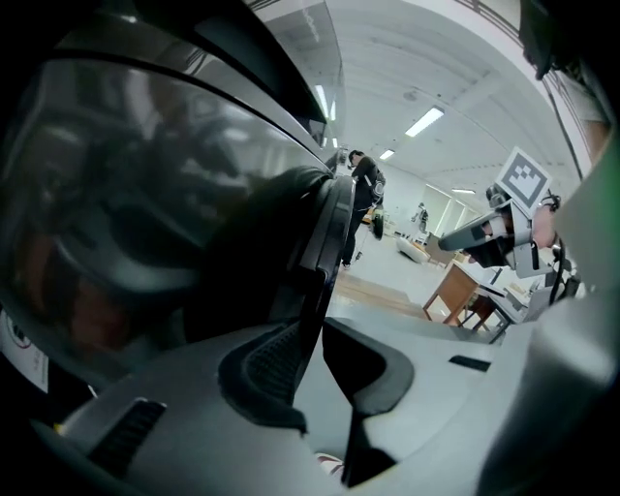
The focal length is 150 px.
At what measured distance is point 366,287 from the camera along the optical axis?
1398 mm

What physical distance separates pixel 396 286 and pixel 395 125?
3.332m

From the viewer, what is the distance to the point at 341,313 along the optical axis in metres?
0.837

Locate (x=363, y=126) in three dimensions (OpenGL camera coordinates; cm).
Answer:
(133.8, 306.6, -295.9)

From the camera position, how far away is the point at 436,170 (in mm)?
3542

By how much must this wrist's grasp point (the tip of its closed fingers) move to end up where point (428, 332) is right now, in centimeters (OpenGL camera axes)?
(83.2, -56.2, -67.3)

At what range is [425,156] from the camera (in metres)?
3.067

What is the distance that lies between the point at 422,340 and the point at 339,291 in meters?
0.719

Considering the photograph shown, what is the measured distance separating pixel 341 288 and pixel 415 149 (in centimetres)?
433.0

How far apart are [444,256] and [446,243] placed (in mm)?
4639

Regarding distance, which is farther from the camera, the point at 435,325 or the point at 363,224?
the point at 363,224

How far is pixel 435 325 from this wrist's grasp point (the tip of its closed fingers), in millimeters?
1354

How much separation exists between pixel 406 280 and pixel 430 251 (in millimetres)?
2226

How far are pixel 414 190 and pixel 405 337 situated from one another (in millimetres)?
5812

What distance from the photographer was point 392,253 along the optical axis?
314.6 centimetres

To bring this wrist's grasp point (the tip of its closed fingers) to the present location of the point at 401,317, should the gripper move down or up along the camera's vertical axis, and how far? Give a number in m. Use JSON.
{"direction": "down", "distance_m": 0.459}

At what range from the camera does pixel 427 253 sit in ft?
11.364

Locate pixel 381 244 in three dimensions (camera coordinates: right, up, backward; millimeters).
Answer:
(1790, 58, -3509)

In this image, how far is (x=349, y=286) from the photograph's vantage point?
129.6cm

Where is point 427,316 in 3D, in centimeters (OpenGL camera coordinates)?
(117.8, -70.3, -115.8)

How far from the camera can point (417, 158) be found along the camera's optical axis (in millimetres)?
3435

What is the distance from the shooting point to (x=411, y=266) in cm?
271.3

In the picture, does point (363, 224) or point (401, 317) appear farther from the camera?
point (363, 224)
